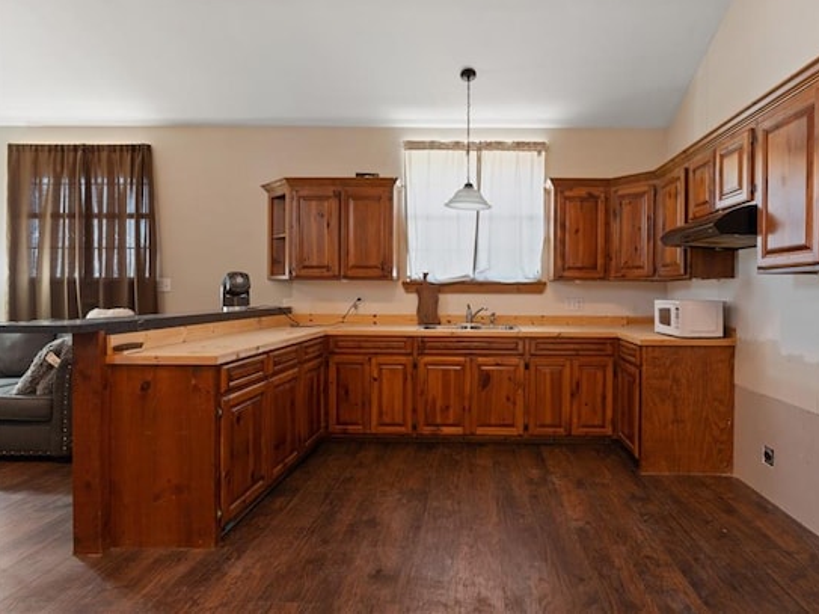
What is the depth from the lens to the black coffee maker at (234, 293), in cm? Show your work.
Edge pixels: (235, 271), (235, 309)
True size across the line of sight ≈ 32.2 cm
Size in pixels = 309 - 271 = 38 px
Focal length ≈ 470 px
Distance = focal length * true size / size in pixels = 470 * 32.2 / 38 = 398.3 cm
